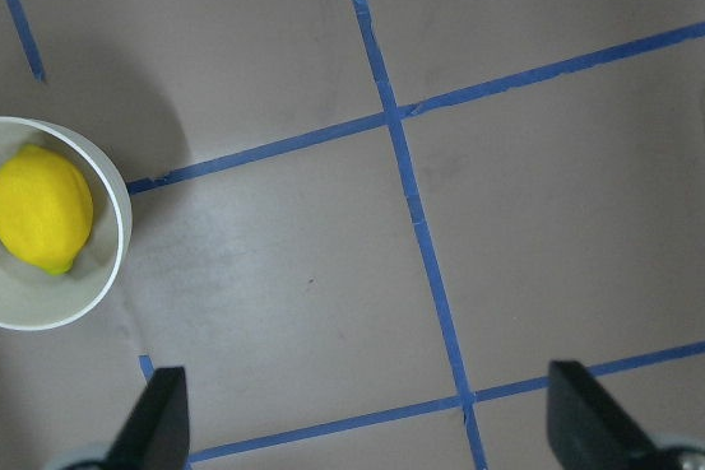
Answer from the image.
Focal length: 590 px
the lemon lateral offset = left 20.2 cm
